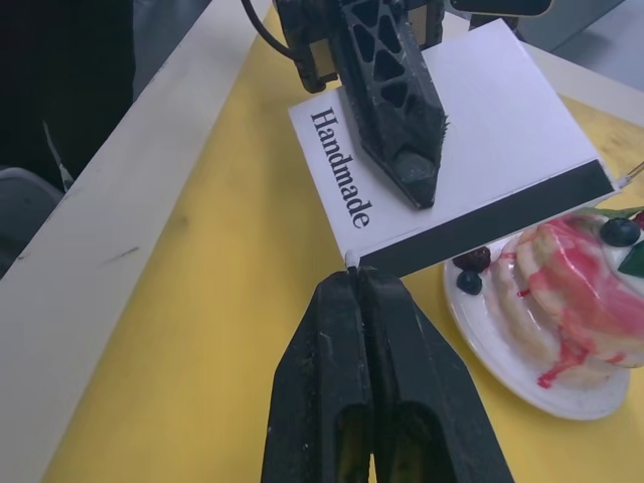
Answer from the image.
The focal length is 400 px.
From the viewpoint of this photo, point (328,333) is 6.8 centimeters away.
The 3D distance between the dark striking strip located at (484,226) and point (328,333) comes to 7.5 centimeters.
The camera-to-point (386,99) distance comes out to 12.7 centimeters.
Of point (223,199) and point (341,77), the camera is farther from point (223,199).
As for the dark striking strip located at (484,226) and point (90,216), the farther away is point (90,216).
